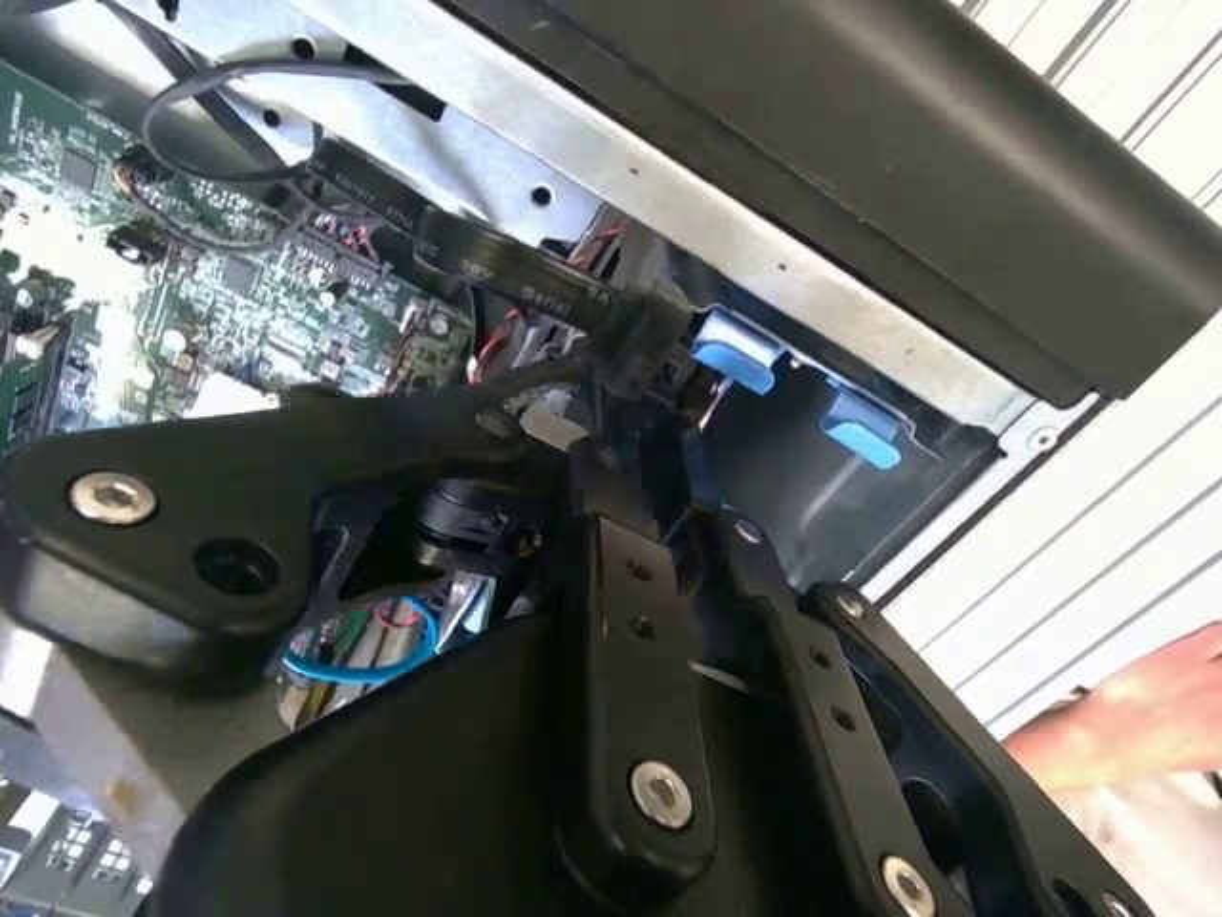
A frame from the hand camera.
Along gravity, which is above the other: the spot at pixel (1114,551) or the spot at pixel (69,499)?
the spot at pixel (69,499)
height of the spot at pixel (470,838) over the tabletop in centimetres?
24.7 cm
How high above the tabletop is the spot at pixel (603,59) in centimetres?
16.2 cm
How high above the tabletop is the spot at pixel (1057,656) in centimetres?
0.0 cm
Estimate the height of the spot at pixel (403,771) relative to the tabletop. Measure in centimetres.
24.3 cm
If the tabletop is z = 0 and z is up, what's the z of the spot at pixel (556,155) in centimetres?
16.2 cm
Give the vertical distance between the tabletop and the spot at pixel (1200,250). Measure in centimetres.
15.9 cm
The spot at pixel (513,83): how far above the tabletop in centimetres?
16.1 cm
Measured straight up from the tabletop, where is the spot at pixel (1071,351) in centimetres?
16.5 cm
